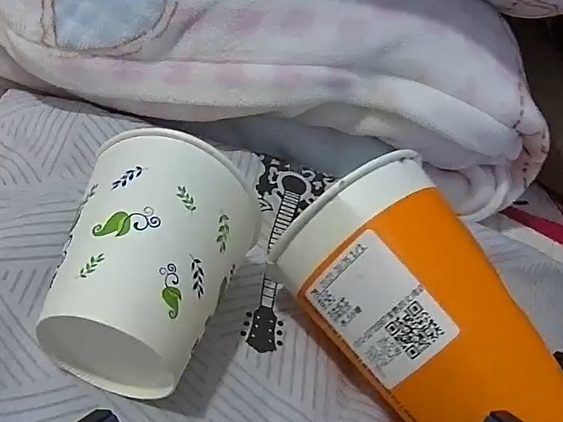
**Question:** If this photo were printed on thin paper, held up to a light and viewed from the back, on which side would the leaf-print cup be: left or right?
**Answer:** right

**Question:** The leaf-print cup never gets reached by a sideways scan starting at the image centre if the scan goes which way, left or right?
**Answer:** right

